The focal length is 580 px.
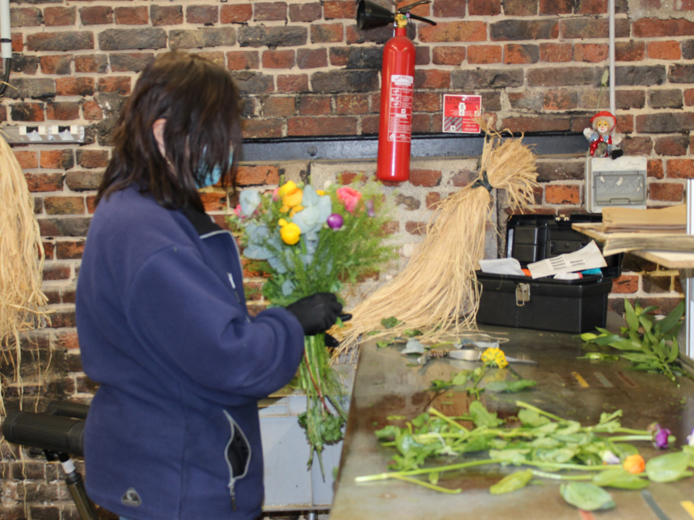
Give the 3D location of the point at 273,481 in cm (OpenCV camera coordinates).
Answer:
(-29, 87, 229)

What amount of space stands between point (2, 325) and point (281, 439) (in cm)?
120

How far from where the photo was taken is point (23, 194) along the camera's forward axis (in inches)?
92.6

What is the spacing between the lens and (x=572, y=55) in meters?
2.31

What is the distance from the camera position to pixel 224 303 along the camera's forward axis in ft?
3.37

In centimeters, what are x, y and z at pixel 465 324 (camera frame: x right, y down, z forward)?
(42, 23, 205)

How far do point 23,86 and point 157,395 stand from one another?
6.13ft

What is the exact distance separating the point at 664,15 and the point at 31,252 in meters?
2.70

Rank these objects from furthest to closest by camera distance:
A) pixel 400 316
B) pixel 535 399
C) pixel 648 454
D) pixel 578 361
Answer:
pixel 400 316, pixel 578 361, pixel 535 399, pixel 648 454

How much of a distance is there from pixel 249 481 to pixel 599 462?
682 mm

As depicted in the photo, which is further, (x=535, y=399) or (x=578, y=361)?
(x=578, y=361)

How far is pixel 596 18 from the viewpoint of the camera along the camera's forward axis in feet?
7.50

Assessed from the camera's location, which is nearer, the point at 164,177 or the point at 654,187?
the point at 164,177

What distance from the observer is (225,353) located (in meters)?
1.01

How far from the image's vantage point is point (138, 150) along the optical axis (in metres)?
1.11

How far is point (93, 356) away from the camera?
1.14 metres

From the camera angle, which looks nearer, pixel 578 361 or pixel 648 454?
pixel 648 454

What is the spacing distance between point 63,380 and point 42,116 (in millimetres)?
1098

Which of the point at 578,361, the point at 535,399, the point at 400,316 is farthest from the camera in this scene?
the point at 400,316

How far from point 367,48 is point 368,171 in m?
0.49

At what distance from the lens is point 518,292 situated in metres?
1.96

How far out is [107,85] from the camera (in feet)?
7.88

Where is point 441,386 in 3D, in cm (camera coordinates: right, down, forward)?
(24, 32, 144)
